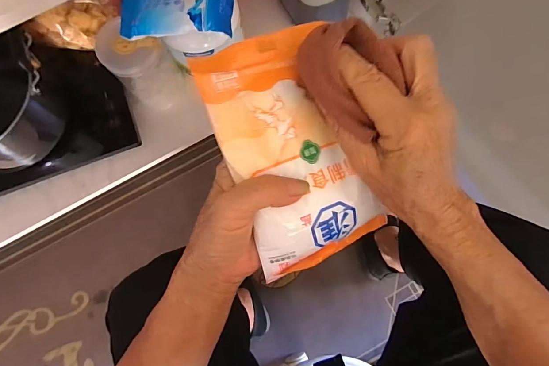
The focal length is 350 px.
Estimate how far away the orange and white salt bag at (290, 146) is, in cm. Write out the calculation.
Endpoints: (249, 38), (328, 258)
Physical size ~ 17.0 cm
Size in the image = sqrt((328 - 249)**2 + (258 - 38)**2) = 234 px
Distance from the camera = focal length * physical size / size in the image = 350 * 17.0 / 234 = 25.4 cm
